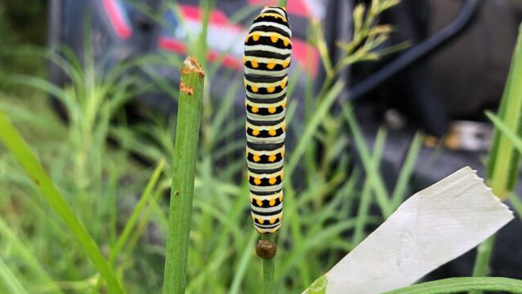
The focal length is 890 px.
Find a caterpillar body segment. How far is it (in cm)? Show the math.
Pixel: (267, 113)
Edge pixels: (265, 233), (269, 7)
Apparent span = sqrt((269 - 265)^2 + (233 - 7)^2) = 226 px
Actual span ≈ 3.8 cm
Distance from the camera = focal length * actual span / apparent span = 890 * 3.8 / 226 = 15.0 cm
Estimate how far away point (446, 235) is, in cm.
17.3
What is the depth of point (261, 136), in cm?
15.5
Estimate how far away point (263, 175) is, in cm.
15.7
